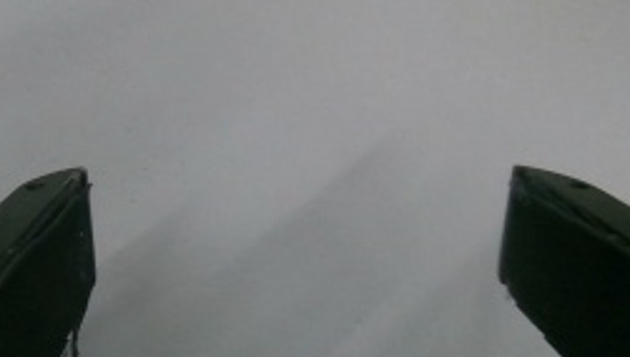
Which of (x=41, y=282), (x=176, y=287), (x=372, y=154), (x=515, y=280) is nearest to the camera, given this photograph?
(x=41, y=282)

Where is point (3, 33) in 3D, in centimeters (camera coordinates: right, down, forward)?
(-8.4, -3.9, 13.5)

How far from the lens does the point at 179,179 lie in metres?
0.13

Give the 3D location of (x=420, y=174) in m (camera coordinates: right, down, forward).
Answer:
(0.026, -0.001, 0.142)

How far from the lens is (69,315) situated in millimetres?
78

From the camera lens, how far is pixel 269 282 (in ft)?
0.41

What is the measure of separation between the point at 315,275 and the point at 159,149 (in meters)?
0.05

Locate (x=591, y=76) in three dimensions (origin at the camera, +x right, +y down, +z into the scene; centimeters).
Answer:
(7.7, -2.9, 16.5)

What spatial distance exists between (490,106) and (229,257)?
82 mm

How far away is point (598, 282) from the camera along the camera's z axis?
80 millimetres

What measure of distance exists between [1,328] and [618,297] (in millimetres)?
78

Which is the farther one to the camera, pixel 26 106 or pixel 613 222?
pixel 26 106

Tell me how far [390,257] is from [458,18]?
0.08 meters

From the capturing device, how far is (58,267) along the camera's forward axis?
0.07 metres

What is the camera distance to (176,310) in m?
0.12

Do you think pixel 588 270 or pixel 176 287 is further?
pixel 176 287

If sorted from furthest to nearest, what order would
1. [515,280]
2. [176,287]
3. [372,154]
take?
[372,154], [176,287], [515,280]

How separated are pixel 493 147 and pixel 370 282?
0.167ft

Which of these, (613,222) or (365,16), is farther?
(365,16)

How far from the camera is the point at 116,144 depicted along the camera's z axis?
13.0 centimetres

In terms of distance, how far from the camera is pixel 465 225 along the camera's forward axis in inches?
5.48

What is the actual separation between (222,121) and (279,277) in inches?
1.66

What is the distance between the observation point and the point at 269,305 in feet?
0.40
